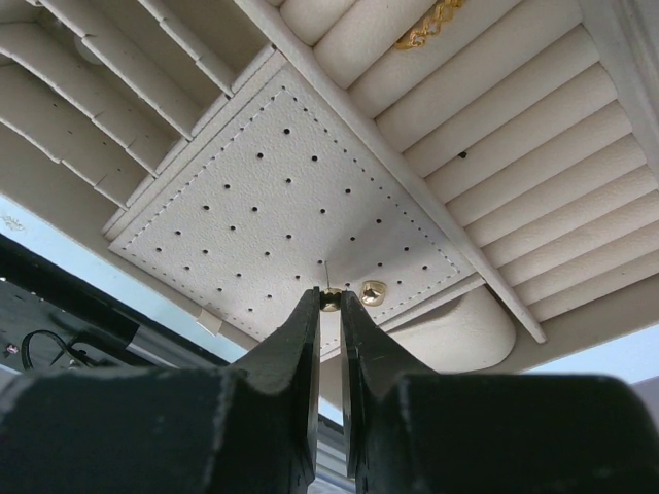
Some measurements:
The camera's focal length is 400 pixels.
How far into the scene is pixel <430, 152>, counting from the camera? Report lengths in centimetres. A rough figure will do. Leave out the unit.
13
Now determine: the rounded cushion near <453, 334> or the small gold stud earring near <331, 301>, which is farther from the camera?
rounded cushion
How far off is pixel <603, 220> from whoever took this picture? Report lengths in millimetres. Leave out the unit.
143
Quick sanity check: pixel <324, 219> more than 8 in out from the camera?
No
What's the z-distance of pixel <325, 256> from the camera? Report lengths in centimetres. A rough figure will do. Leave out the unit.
15
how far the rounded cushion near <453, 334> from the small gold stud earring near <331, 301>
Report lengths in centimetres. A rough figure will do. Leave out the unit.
7
